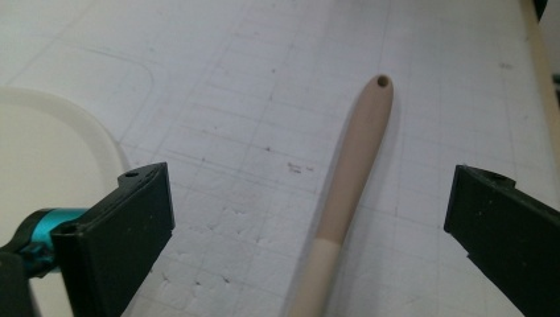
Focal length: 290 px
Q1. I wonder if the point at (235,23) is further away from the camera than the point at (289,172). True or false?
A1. True.

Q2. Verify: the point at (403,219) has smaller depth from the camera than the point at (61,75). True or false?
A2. True.

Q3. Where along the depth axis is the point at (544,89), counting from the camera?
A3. 214 millimetres.

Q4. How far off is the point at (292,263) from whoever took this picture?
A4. 148 millimetres.

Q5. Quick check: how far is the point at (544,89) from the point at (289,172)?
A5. 207 millimetres.

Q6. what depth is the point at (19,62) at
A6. 210 millimetres.

